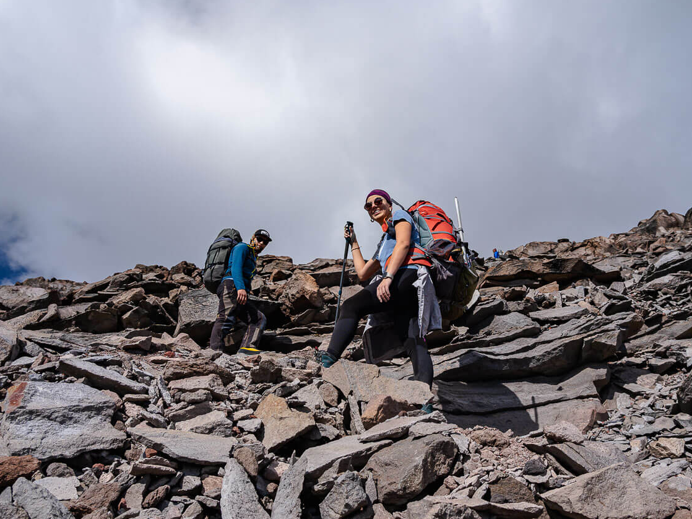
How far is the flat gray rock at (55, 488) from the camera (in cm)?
385.4
